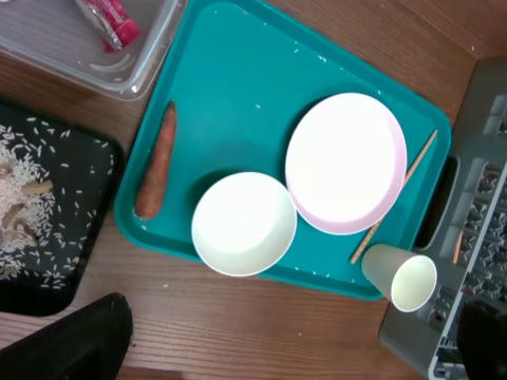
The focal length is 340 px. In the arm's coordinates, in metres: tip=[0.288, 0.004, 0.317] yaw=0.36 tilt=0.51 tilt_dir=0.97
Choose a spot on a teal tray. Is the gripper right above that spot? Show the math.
Teal tray: pixel (254, 68)
Spot straight below the gripper: (176, 175)
Gap right in the image: about 0.092 m
Gap up in the image: about 0.122 m
Image right, in the arm's axes = (cos(yaw), sin(yaw)) = (cos(0.36), sin(0.36)) = (0.936, 0.352)
Image up, in the arm's axes = (-sin(yaw), cos(yaw)) = (-0.352, 0.936)
Move = gap right * image right + gap up * image up = 0.092 * (0.936, 0.352) + 0.122 * (-0.352, 0.936) = (0.043, 0.147) m
New position = tip + move = (0.288, 0.004) + (0.043, 0.147) = (0.331, 0.151) m
Distance to move = sqrt(0.043^2 + 0.147^2) = 0.153 m
Lined up (within 0.02 m)? 0.153 >= 0.02, so no
